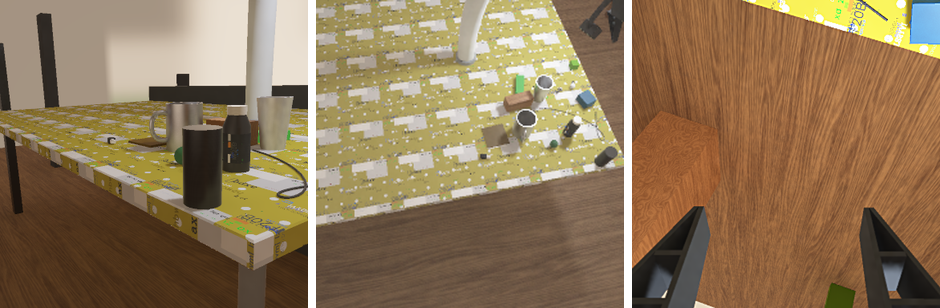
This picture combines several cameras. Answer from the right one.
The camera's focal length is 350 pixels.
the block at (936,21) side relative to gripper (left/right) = right
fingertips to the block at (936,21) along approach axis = 34.0 cm
